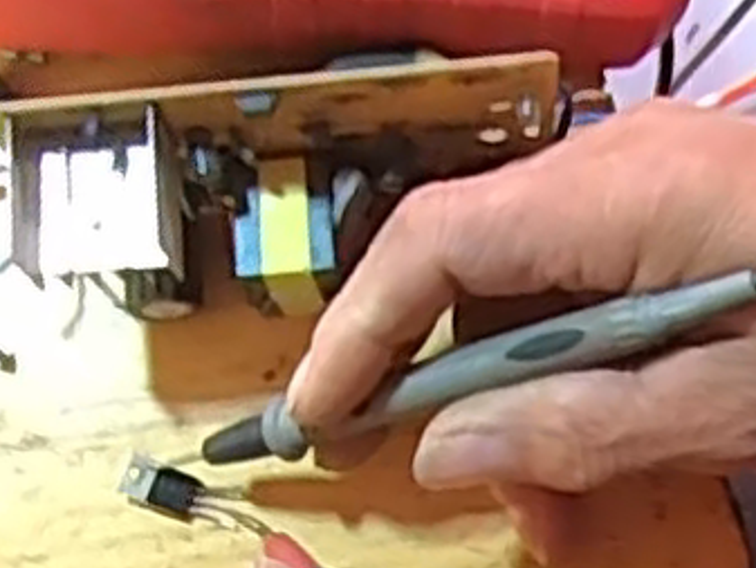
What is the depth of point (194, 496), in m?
0.336
